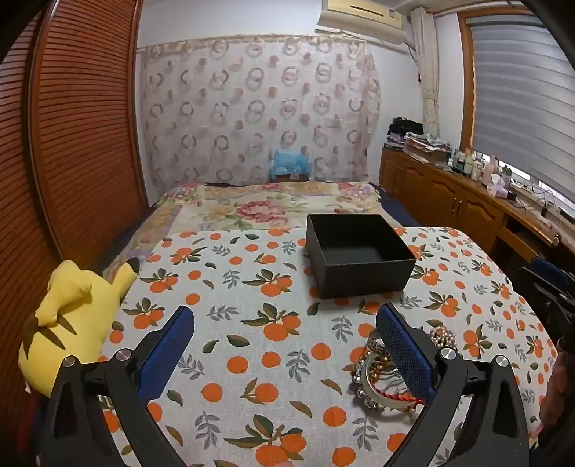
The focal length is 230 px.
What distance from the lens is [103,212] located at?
2.436 ft

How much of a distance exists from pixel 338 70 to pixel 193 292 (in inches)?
88.14

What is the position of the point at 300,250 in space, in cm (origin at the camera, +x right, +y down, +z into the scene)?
(2.2, 2.8, 36.9)

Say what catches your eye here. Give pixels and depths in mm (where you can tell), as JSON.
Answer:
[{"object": "wooden louvred wardrobe", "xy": [65, 139]}, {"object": "orange-print cloth", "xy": [248, 323], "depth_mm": 242}, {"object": "yellow plush toy", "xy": [72, 316]}, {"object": "floral bedspread", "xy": [267, 206], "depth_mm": 1243}]

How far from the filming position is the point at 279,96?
1.798m

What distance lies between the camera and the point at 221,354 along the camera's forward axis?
0.205 meters

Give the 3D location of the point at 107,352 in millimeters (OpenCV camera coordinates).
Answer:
(-214, 138, 175)

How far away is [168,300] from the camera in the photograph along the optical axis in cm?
26.3

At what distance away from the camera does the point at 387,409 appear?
0.147 m

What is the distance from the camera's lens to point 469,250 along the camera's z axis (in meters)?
0.377

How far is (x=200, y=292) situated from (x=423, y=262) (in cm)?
36.2

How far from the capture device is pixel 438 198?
4.640ft

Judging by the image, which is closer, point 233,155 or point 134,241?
point 134,241

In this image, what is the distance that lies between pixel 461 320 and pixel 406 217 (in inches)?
41.46

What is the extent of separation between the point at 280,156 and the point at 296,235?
182.8 centimetres

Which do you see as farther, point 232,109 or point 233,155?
point 233,155

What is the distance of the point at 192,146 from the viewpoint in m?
1.895

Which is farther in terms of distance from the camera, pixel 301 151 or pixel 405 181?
pixel 301 151
